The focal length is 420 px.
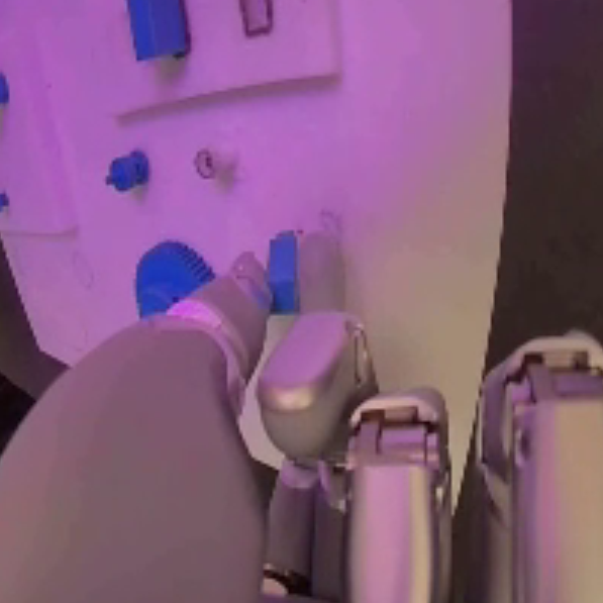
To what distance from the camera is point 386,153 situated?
5.40 inches

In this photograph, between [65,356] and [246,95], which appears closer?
[246,95]

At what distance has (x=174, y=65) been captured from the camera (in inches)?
5.99

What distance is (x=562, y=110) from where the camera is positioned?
0.349ft

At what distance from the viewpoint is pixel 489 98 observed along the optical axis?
4.52 inches

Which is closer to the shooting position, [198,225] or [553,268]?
[553,268]

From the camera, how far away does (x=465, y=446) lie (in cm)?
16.8

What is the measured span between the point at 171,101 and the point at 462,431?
0.534ft

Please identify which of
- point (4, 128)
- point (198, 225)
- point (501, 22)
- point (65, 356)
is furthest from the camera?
point (65, 356)

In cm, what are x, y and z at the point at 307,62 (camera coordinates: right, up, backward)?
(0.3, 6.3, -12.9)

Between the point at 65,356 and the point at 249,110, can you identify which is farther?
the point at 65,356

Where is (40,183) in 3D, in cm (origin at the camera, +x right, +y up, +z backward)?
(-16.1, 6.4, -22.5)

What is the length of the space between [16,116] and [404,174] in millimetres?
228

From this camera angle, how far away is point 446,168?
0.424 ft

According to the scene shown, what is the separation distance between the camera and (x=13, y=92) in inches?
7.99

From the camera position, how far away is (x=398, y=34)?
0.119 meters

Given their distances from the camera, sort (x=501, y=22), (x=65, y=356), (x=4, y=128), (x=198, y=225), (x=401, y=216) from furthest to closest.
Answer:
(x=65, y=356) → (x=4, y=128) → (x=198, y=225) → (x=401, y=216) → (x=501, y=22)

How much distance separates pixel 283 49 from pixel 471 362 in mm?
111

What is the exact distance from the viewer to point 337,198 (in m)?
0.153

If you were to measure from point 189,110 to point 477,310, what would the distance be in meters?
0.131

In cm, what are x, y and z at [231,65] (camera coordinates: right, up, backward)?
(-2.3, 6.9, -14.2)

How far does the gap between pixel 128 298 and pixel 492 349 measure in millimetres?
206

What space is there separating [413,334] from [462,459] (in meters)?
0.053
